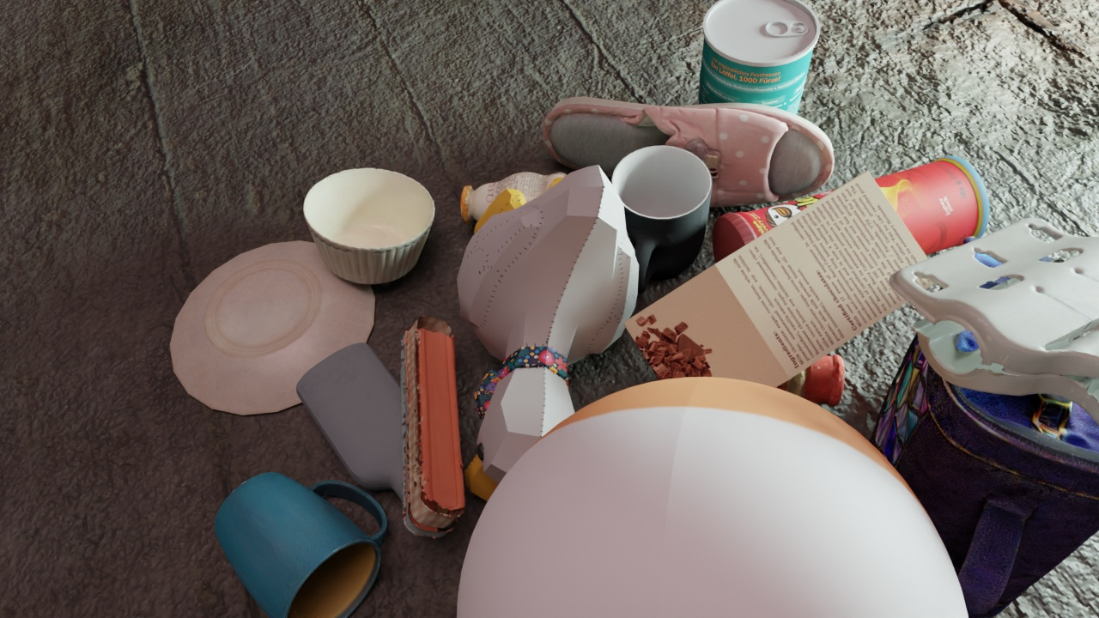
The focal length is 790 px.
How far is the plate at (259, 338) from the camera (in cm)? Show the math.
Opposite edges: (187, 393), (325, 265)
True size ≈ 17.1 cm
Apparent size = √((325 - 187)² + (393 - 265)²) = 188 px
Distance from the camera = focal length · true size / apparent size = 790 · 17.1 / 188 = 71.9 cm
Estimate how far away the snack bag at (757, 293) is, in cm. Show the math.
Opposite edges: (661, 379), (904, 222)
True size ≈ 21.5 cm
Apparent size = √((904 - 661)² + (379 - 222)²) = 289 px
Distance from the camera = focal length · true size / apparent size = 790 · 21.5 / 289 = 58.8 cm
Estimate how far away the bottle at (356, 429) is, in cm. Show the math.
Opposite edges: (316, 365), (401, 497)
True size ≈ 12.5 cm
Apparent size = √((401 - 316)² + (497 - 365)²) = 157 px
Distance from the camera = focal length · true size / apparent size = 790 · 12.5 / 157 = 62.9 cm
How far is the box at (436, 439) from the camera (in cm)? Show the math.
Opposite edges: (431, 317), (434, 536)
True size ≈ 16.7 cm
Apparent size = √((434 - 431)² + (536 - 317)²) = 219 px
Distance from the camera = focal length · true size / apparent size = 790 · 16.7 / 219 = 60.2 cm
